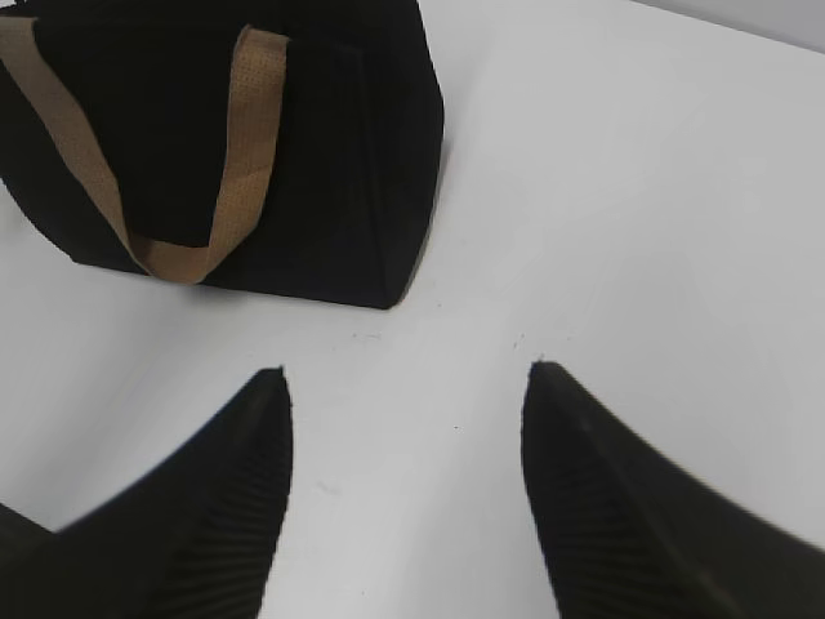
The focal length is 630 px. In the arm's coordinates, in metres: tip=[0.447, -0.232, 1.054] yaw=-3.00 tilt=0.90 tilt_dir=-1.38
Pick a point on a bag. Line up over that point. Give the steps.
Bag: pixel (258, 142)
Spot straight below the gripper: (434, 548)
Error right in the picture ≈ -0.083 m
Error up in the picture ≈ 0.188 m
Picture right, in the arm's axes = (cos(yaw), sin(yaw)) = (cos(-3.00), sin(-3.00)) = (-0.990, -0.141)
Picture up, in the arm's axes = (-sin(yaw), cos(yaw)) = (0.141, -0.990)
Move = error right × picture right + error up × picture up = -0.083 × (-0.990, -0.141) + 0.188 × (0.141, -0.990) = (0.109, -0.174) m
Target = tip + move = (0.447, -0.232) + (0.109, -0.174) = (0.556, -0.406) m
Distance to move = √(0.109² + (-0.174)²) = 0.205 m
Already lined up (within 0.02 m)? 0.205 ≥ 0.02, so no
